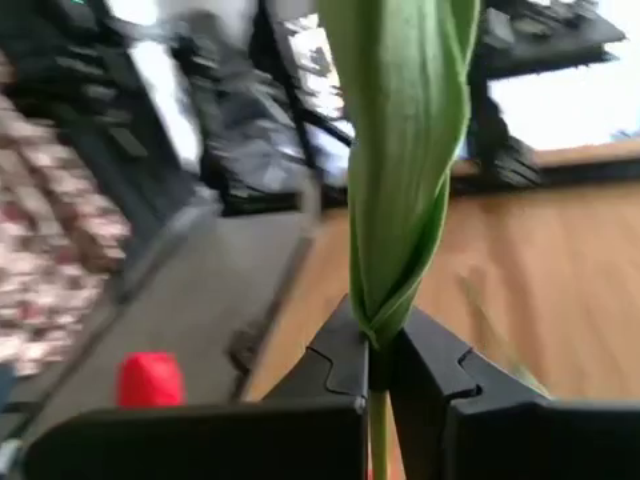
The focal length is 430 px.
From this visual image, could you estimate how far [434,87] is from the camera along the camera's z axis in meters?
0.070

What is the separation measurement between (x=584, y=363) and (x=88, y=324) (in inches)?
94.00

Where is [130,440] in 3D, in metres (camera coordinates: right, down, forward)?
(-0.015, 0.016, 0.036)

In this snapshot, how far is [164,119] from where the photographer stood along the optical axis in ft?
9.753

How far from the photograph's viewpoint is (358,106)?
0.072 metres

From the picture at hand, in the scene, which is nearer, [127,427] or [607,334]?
[127,427]

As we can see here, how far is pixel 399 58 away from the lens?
0.067 metres

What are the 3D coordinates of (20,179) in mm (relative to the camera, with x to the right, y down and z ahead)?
(-1429, -290, 2145)

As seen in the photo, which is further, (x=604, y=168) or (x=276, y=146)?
(x=276, y=146)

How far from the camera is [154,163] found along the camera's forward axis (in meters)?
2.874

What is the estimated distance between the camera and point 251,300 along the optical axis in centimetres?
212.5

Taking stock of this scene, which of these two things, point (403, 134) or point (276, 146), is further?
point (276, 146)

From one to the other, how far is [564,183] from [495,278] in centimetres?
29.1

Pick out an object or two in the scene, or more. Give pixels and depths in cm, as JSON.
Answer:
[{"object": "long leaf", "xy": [396, 159], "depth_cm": 7.4}]

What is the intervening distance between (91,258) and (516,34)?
229.4cm

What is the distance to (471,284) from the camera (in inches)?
26.56

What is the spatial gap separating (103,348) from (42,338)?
31.9 cm

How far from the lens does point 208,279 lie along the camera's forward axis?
7.805ft
